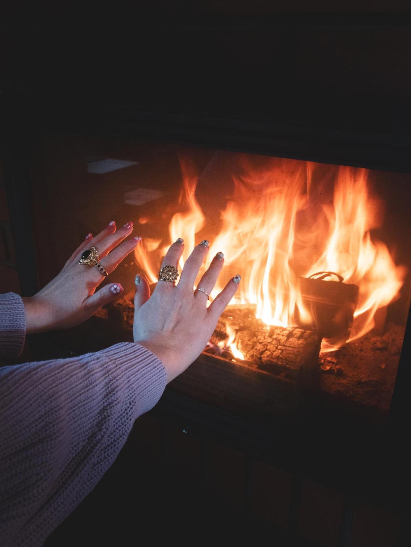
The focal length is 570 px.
Operator: Is the ribbed cable knit cuff seen at (139, 372) more remote from the camera than the burning log seen at (264, 343)?
Robot: no
Operator: Say the depth of pixel (132, 1). [centimeters]
Robot: 89.8cm
Operator: How far from the camera would you say pixel (230, 43) is in centimeters?
Robot: 86.1cm
